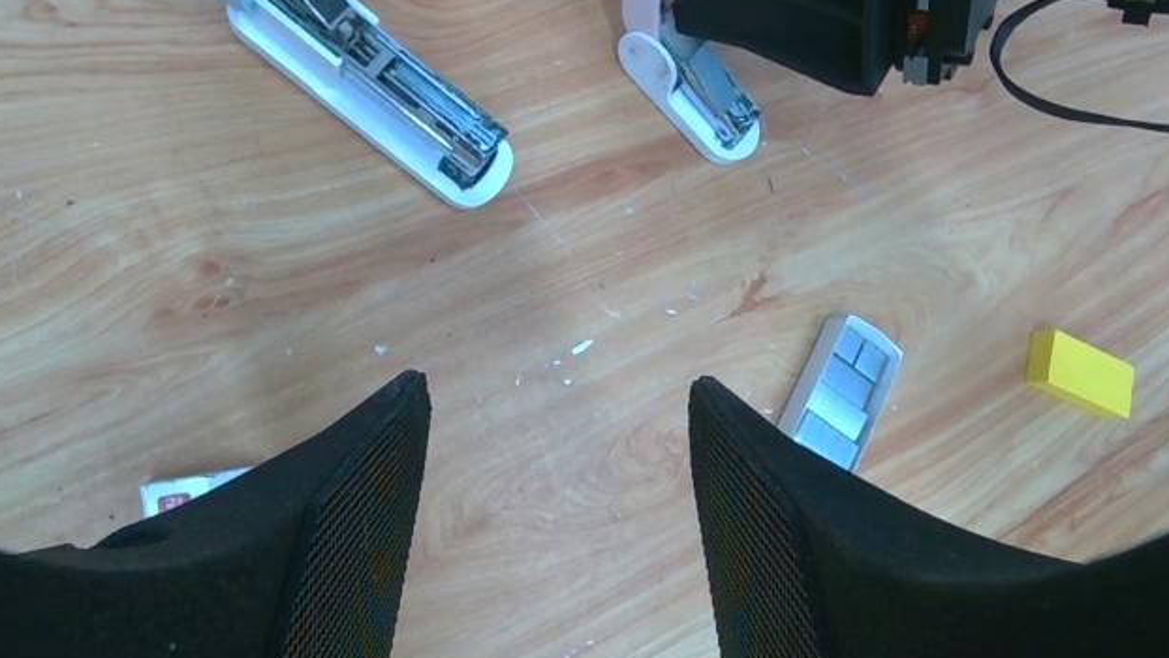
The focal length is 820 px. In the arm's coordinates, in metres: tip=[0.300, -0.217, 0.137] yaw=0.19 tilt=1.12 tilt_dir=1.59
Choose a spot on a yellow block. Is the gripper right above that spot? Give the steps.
Yellow block: pixel (1074, 369)
Spot straight below the gripper: (431, 422)
Offset right in the image ≈ 0.278 m
Offset up in the image ≈ 0.032 m
Image right, in the arm's axes = (cos(yaw), sin(yaw)) = (cos(0.19), sin(0.19)) = (0.982, 0.189)
Image up, in the arm's axes = (-sin(yaw), cos(yaw)) = (-0.189, 0.982)
Move = offset right * image right + offset up * image up = 0.278 * (0.982, 0.189) + 0.032 * (-0.189, 0.982) = (0.267, 0.084) m
Goal = tip + move = (0.300, -0.217) + (0.267, 0.084) = (0.567, -0.133) m
Distance to move = sqrt(0.267^2 + 0.084^2) = 0.280 m
Lined up (within 0.02 m)? 0.280 >= 0.02, so no
